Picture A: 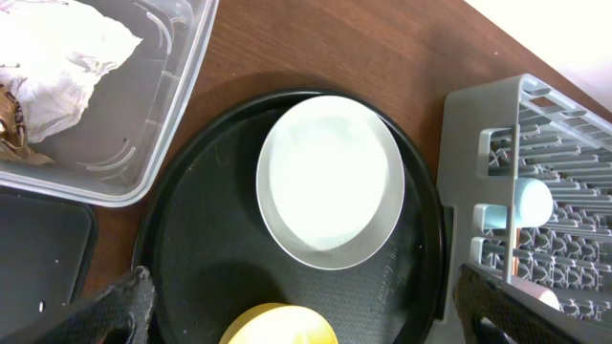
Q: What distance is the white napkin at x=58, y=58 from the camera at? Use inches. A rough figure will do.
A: 9
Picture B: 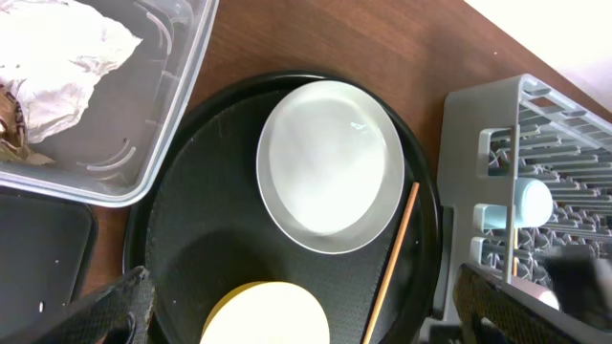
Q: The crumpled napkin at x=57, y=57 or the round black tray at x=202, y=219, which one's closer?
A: crumpled napkin
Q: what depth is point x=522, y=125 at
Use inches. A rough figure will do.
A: 20
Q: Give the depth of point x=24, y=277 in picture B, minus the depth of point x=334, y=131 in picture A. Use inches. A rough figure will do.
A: -5
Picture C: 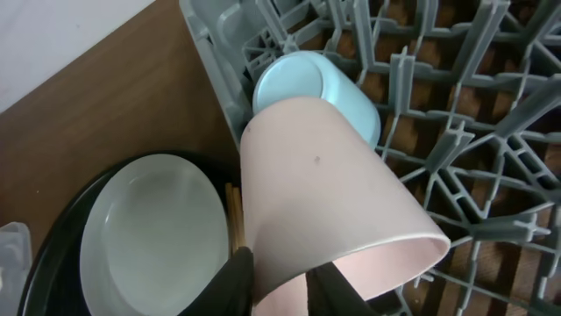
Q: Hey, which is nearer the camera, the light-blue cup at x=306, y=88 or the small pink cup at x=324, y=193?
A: small pink cup
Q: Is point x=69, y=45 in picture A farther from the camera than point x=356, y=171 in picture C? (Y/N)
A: Y
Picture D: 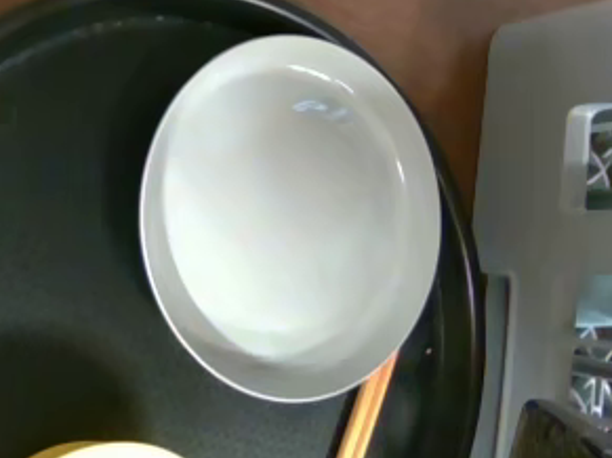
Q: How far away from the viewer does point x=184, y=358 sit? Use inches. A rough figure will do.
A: 13
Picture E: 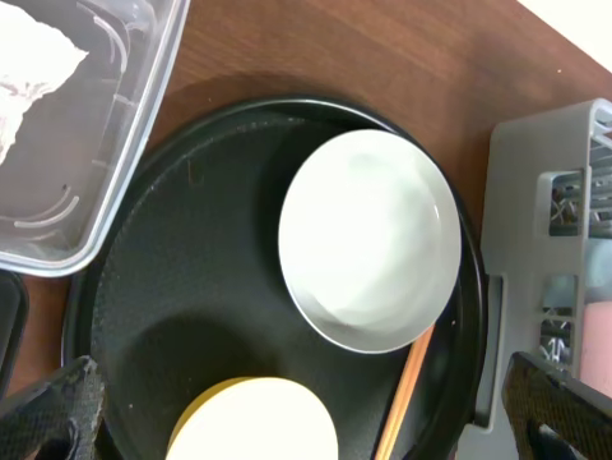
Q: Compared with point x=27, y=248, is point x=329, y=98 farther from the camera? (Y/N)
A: Y
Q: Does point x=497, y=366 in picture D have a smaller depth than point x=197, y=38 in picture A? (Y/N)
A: N
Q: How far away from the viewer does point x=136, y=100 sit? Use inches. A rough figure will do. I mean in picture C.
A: 15
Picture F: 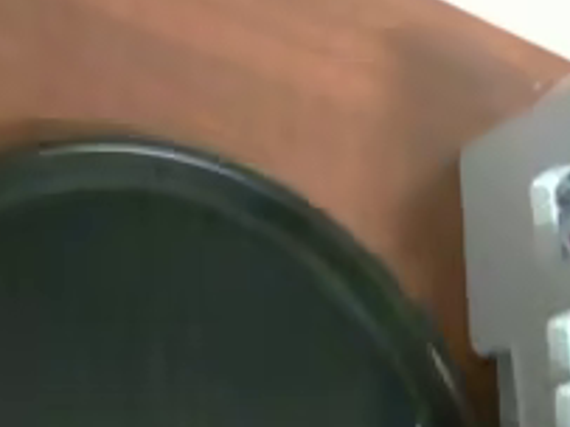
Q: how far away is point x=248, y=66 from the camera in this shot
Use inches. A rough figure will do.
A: 23
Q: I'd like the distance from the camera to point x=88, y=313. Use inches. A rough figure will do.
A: 17
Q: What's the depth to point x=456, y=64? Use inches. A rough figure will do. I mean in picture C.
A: 8
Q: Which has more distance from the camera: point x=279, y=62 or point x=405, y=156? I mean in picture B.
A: point x=405, y=156
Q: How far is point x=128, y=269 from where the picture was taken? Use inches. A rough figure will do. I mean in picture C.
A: 12
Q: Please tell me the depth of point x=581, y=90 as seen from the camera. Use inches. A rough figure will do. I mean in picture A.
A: 26
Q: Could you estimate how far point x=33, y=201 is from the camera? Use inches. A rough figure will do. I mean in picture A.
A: 9
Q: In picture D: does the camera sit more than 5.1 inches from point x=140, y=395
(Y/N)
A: Y
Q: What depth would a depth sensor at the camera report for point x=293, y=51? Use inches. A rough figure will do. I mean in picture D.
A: 14
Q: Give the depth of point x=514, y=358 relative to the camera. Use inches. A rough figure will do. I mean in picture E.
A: 4
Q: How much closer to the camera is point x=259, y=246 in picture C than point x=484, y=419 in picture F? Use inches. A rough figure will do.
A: 17
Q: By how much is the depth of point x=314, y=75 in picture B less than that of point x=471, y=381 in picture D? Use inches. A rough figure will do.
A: 3
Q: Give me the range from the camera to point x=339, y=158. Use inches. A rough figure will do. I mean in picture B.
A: 14
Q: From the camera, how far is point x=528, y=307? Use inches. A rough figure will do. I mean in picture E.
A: 15
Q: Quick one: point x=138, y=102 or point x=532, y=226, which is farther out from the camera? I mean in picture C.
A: point x=138, y=102
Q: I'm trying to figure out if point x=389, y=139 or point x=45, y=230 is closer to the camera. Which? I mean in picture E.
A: point x=45, y=230
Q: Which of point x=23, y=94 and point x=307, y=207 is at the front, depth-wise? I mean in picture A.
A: point x=23, y=94
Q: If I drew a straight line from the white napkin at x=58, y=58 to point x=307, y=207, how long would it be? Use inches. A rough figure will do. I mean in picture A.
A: 10
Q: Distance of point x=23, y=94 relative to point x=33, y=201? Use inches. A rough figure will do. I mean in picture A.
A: 3
